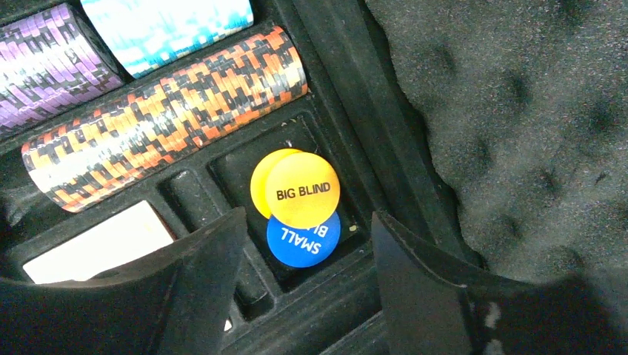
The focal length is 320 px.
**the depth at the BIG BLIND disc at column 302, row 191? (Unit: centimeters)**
20.1 centimeters

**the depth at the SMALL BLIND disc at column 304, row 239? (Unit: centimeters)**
20.8 centimeters

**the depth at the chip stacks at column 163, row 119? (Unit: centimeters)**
15.0 centimeters

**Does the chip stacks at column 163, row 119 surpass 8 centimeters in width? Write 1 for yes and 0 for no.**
0

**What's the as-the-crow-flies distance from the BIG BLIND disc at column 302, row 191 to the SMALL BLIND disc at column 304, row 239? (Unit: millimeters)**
33 millimeters

